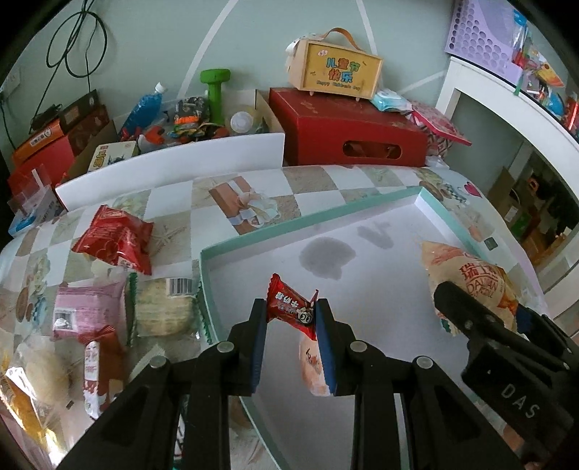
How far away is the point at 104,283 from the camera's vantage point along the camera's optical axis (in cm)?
14.5

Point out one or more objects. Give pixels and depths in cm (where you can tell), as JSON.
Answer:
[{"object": "red box", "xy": [347, 130], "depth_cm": 35.9}, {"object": "small red candy packet", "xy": [291, 306], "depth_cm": 12.0}, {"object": "white shelf", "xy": [507, 119]}, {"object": "yellow gift case", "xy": [335, 69], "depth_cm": 37.7}, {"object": "pale orange packet", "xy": [313, 365], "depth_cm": 13.3}, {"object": "red bag", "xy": [114, 239], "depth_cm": 15.8}]

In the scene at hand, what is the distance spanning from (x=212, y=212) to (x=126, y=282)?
0.12 meters

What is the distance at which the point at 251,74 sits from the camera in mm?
426

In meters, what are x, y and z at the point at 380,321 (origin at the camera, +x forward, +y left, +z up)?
(0.177, -0.081, -0.064)

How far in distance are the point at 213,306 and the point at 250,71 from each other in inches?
21.70

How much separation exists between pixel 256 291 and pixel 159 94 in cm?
48.6

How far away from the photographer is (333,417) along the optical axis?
0.13 m

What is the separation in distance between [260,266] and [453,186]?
37.9cm

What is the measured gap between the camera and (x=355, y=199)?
0.27 meters

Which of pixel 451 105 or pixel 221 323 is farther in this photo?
pixel 451 105

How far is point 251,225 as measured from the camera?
0.23 meters

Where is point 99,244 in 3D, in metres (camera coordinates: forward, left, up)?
(0.146, 0.168, 0.004)

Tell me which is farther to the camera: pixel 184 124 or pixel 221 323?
pixel 184 124

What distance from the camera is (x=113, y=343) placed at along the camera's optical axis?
11.7 cm

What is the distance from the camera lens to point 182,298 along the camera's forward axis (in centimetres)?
15.8

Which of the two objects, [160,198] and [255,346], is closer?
[255,346]

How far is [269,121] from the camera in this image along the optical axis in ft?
1.22
